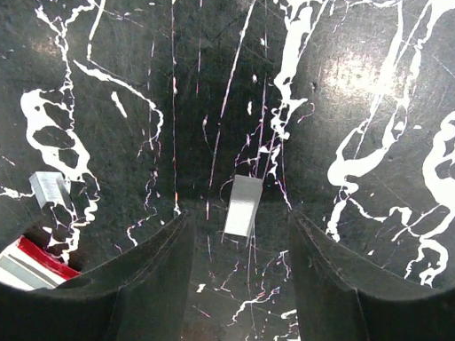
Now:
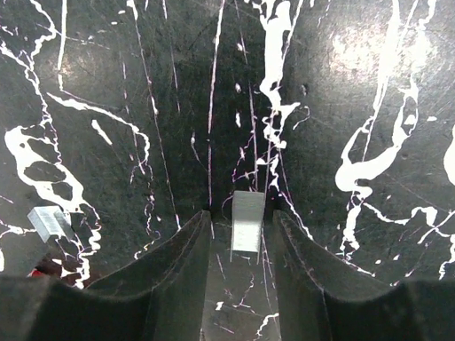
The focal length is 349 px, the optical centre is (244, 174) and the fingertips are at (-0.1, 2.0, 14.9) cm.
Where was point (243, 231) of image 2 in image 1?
[237, 214]
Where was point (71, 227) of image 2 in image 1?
[69, 196]
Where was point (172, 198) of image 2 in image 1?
[175, 176]
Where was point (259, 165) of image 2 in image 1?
[261, 153]
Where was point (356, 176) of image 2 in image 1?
[346, 172]
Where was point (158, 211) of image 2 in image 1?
[159, 188]
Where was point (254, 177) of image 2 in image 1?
[256, 163]
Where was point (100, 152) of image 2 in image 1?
[114, 123]
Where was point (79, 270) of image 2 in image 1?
[68, 240]
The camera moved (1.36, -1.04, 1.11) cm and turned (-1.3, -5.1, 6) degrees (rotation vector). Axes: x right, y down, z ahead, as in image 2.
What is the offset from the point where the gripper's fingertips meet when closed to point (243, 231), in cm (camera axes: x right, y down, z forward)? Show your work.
In image 1: (237, 214)
Lens distortion: small
With the camera's turn undone = (237, 214) rotated by (1.3, 5.1, -6) degrees = (272, 205)
Parallax in x = 272 - 243 = 29 px
Pixels from centre = 272 - 244 = 28 px
Depth = (focal length * move right - pixels from centre * move ahead) / parallax = (349 * 1.36 - 28 * 1.11) / 29 = (474.64 - 31.08) / 29 = 443.56 / 29 = 15.3 cm
Right of the camera = (x - centre x) * depth / focal length = (243 - 244) * 15.3 / 349 = 0.0 cm
Down from the camera = (y - centre y) * depth / focal length = (231 - 174) * 15.3 / 349 = 2.5 cm
From the fingertips = (right, down, depth) - fingertips = (0.0, 2.5, 15.3) - (-0.1, 2.0, 14.9) = (0.1, 0.5, 0.4) cm
If I closed now, would that point be between the fingertips? yes
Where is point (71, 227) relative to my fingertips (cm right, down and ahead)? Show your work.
In image 1: (69, 196)
Lens distortion: small
With the camera's turn undone = (69, 196) rotated by (1.3, 5.1, -6) degrees = (109, 203)
Parallax in x = 109 - 71 = 38 px
Pixels from centre = 109 - 244 = -135 px
Depth = (focal length * move right - pixels from centre * move ahead) / parallax = (349 * 1.36 - (-135) * 1.11) / 38 = (474.64 - (-149.85)) / 38 = 624.49 / 38 = 16.4 cm
Right of the camera = (x - centre x) * depth / focal length = (71 - 244) * 16.4 / 349 = -8.1 cm
Down from the camera = (y - centre y) * depth / focal length = (227 - 174) * 16.4 / 349 = 2.5 cm
From the fingertips = (right, down, depth) - fingertips = (-8.1, 2.5, 16.4) - (-0.1, 2.0, 14.9) = (-8.0, 0.5, 1.5) cm
If I closed now, would that point be between the fingertips? no
